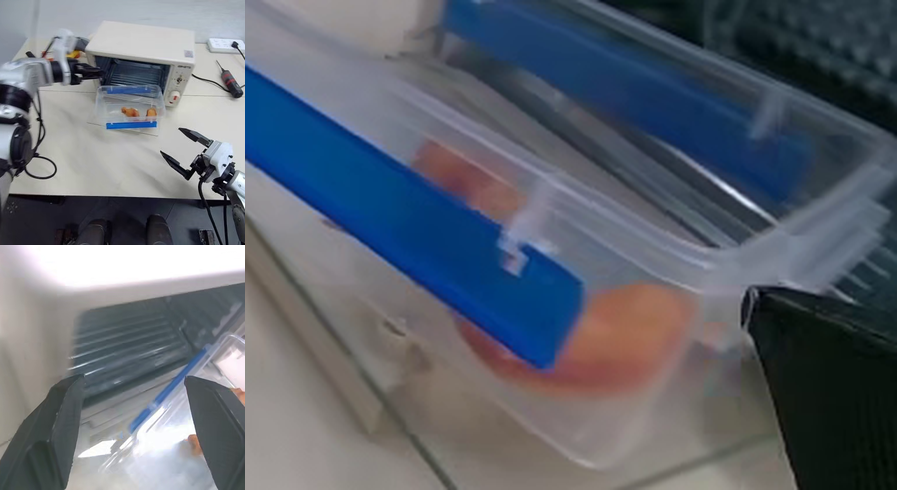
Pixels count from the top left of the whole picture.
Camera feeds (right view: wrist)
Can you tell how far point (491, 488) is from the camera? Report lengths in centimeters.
The camera is 24.6 centimeters from point (491, 488).

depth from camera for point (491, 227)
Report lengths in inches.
The camera is 8.1 inches from point (491, 227).

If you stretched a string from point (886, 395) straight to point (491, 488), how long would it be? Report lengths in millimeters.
About 178 millimeters.

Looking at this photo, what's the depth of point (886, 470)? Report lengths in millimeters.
That's 81 millimeters.

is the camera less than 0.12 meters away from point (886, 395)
Yes.

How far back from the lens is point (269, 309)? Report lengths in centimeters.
Approximately 28.3 centimeters.

